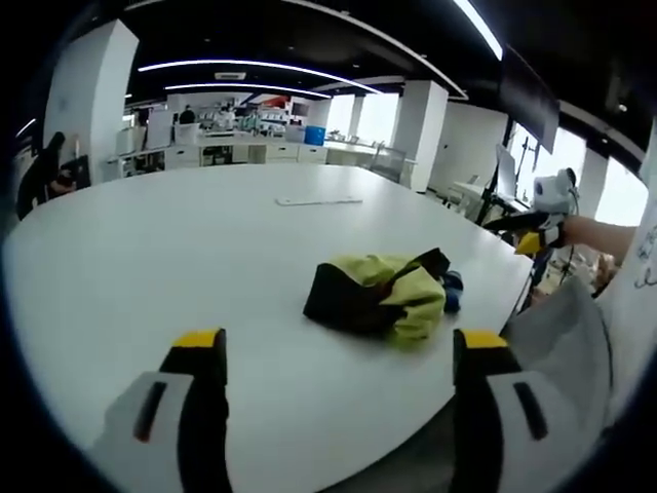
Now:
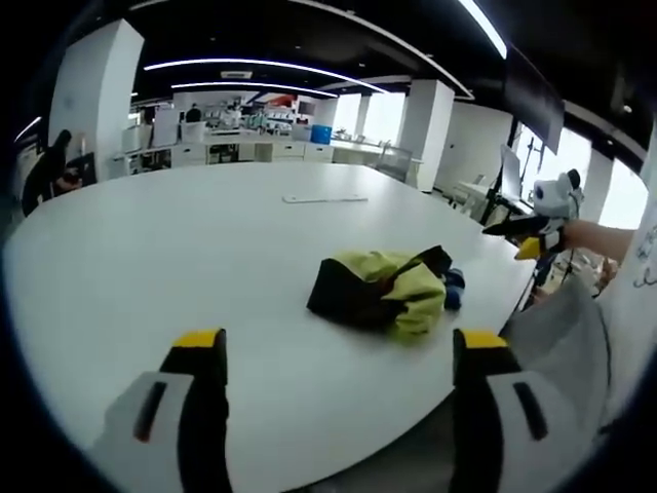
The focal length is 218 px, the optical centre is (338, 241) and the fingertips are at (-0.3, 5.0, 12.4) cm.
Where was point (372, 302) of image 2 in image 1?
[369, 308]
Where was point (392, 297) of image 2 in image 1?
[390, 302]
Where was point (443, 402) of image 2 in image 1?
[445, 406]
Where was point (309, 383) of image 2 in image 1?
[307, 392]
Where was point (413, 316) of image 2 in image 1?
[412, 322]
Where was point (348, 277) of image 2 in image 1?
[345, 282]
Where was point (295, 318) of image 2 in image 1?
[291, 325]
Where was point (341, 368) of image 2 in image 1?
[339, 373]
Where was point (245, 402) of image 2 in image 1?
[244, 404]
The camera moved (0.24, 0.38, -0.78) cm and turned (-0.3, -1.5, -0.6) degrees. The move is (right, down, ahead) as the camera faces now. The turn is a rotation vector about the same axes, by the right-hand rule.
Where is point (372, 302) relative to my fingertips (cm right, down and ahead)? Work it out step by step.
Same point in image 1: (369, 308)
Lens distortion: small
Corrected for the turn = (369, 308) rotated by (0.3, 1.5, 0.6) degrees = (374, 307)
Parallax in y = 307 - 302 = 5 px, too small to triangulate
Estimated depth: about 27.7 cm
Right of the camera: about 4.5 cm
Down from the camera: about 8.1 cm
Offset = (right, down, depth) - fingertips = (4.5, 8.1, 27.7) - (-0.3, 5.0, 12.4) = (4.8, 3.1, 15.3) cm
Between the fingers? no
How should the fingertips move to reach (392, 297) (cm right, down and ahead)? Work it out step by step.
Same point in image 1: (390, 302)
Lens distortion: small
Corrected for the turn = (390, 302) rotated by (0.3, 1.5, 0.6) degrees = (395, 302)
Parallax in y = 302 - 297 = 5 px, too small to triangulate
Estimated depth: about 26.5 cm
Right of the camera: about 7.0 cm
Down from the camera: about 7.1 cm
Offset = (right, down, depth) - fingertips = (7.0, 7.1, 26.5) - (-0.3, 5.0, 12.4) = (7.3, 2.1, 14.1) cm
Between the fingers? no
